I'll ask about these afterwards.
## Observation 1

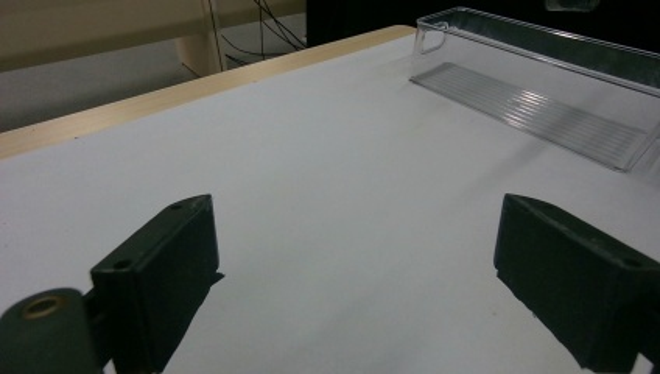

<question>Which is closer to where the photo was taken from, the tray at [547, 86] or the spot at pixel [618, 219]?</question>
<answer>the spot at pixel [618, 219]</answer>
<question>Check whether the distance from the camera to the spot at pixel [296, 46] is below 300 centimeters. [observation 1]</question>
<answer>yes</answer>
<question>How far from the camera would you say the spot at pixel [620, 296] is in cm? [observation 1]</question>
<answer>about 6.3 centimeters</answer>
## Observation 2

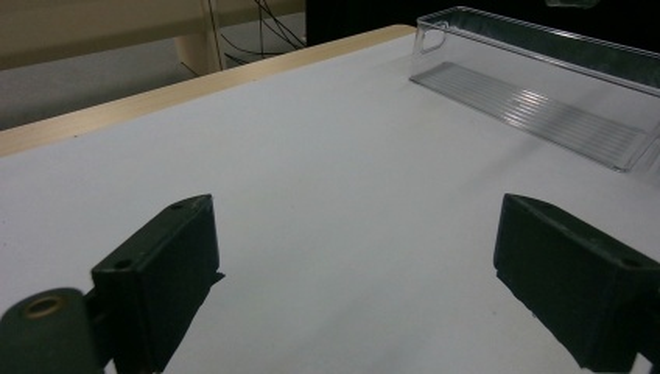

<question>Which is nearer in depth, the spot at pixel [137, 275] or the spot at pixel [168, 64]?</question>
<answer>the spot at pixel [137, 275]</answer>
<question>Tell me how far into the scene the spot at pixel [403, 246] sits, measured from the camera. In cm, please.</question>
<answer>about 23.9 centimeters</answer>
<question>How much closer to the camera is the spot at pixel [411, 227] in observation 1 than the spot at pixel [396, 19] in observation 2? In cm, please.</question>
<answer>98.1 centimeters</answer>
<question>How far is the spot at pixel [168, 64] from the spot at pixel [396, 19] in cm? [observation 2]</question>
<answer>about 151.5 centimeters</answer>
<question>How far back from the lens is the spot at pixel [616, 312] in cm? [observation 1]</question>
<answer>about 6.4 centimeters</answer>
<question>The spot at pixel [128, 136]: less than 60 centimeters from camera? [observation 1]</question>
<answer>yes</answer>
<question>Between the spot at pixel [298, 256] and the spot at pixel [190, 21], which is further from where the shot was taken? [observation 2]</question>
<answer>the spot at pixel [190, 21]</answer>
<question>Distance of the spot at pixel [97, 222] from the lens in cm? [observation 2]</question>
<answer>about 24.1 centimeters</answer>
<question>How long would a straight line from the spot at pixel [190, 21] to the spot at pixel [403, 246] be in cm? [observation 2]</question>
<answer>about 165.0 centimeters</answer>
